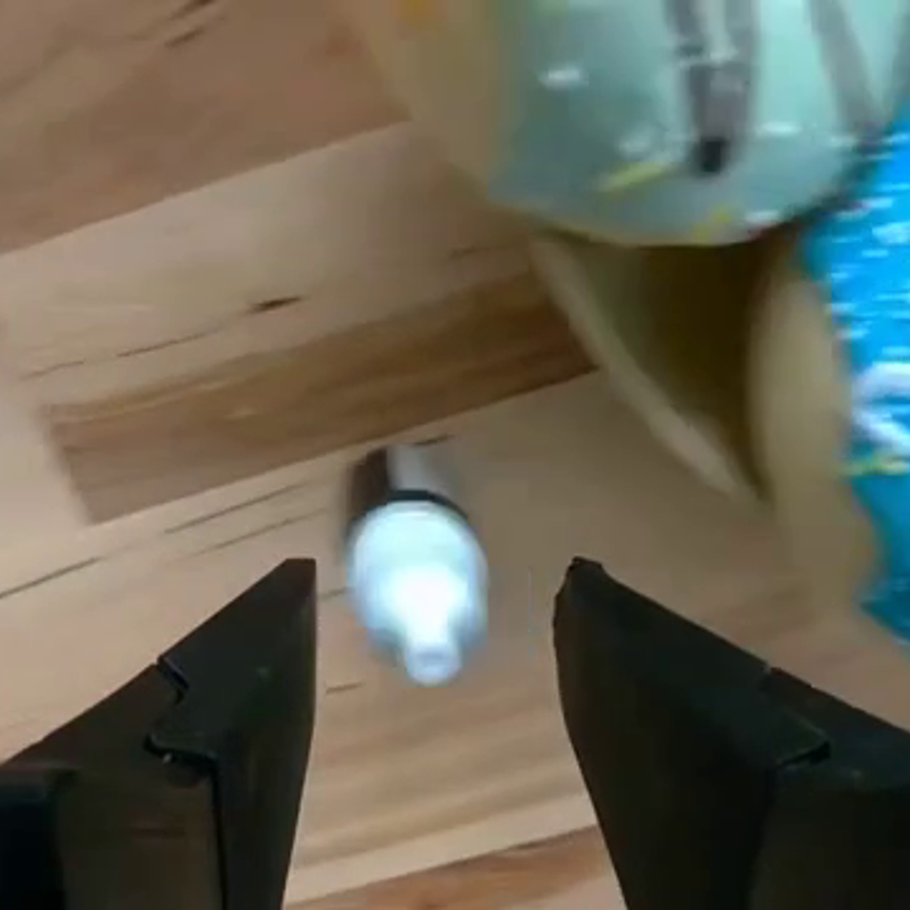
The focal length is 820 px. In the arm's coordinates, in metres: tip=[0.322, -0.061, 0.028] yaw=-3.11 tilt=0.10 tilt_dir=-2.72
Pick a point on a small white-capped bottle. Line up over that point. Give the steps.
Small white-capped bottle: pixel (413, 562)
Going straight down, the gripper lands at: (448, 604)
Gap right in the image ≈ -0.005 m
Gap up in the image ≈ 0.007 m
Image right, in the arm's axes = (cos(yaw), sin(yaw)) = (cos(-3.11), sin(-3.11)) = (-1.000, -0.032)
Image up, in the arm's axes = (-sin(yaw), cos(yaw)) = (0.032, -1.000)
Move = gap right * image right + gap up * image up = -0.005 * (-1.000, -0.032) + 0.007 * (0.032, -1.000) = (0.005, -0.007) m
Target = tip + move = (0.322, -0.061) + (0.005, -0.007) = (0.327, -0.068) m
Distance to move = sqrt(0.005^2 + (-0.007)^2) = 0.009 m
Lined up to begin with (within 0.02 m)? 0.009 < 0.02, so yes
